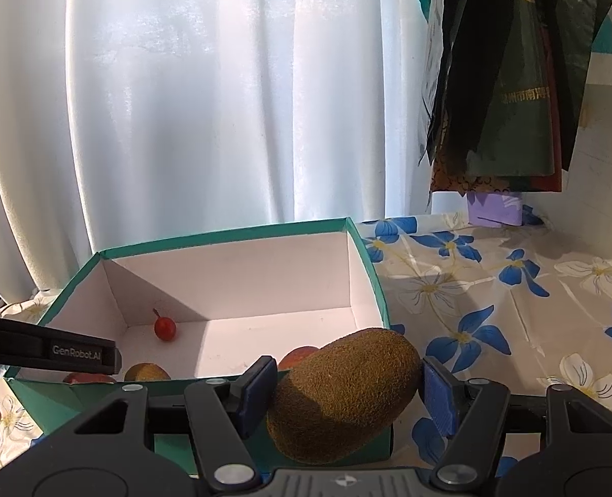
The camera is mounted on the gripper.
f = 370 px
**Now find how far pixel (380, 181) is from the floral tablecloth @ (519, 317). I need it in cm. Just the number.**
33.0

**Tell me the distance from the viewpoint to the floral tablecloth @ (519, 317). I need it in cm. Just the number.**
35.2

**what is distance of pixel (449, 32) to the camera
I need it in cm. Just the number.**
29.6

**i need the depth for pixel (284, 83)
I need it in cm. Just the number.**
52.5

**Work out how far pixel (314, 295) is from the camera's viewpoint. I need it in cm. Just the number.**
41.5

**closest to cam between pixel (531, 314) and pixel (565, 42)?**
pixel (565, 42)

